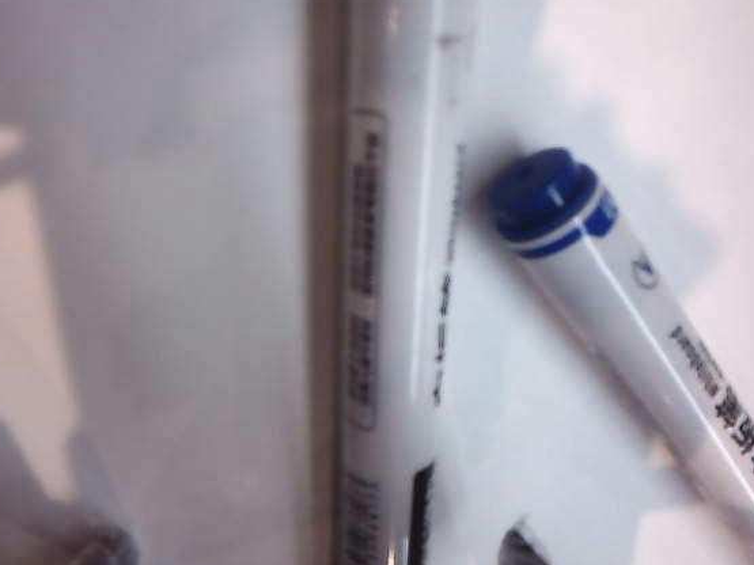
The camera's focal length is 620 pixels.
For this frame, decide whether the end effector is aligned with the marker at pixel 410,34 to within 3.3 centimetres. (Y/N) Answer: N
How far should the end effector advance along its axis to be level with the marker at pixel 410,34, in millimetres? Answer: 13
